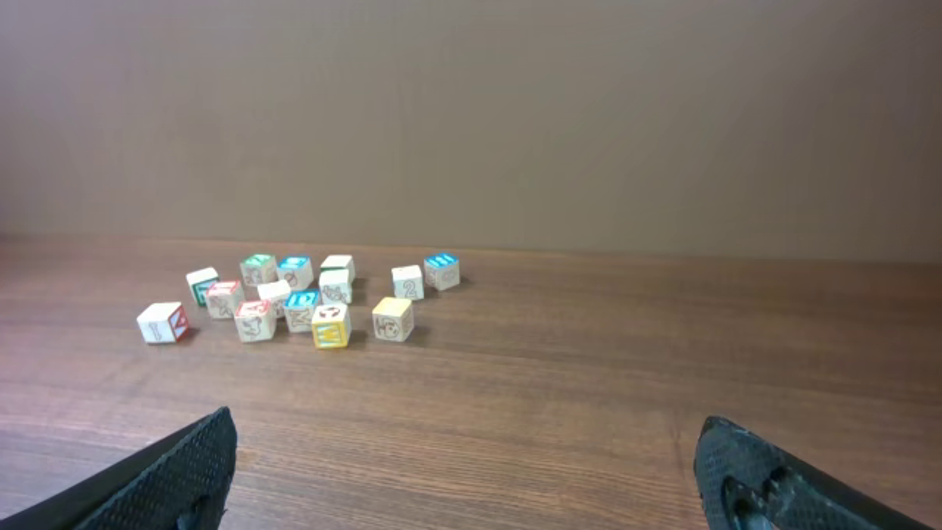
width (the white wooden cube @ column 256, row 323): 3.8 cm
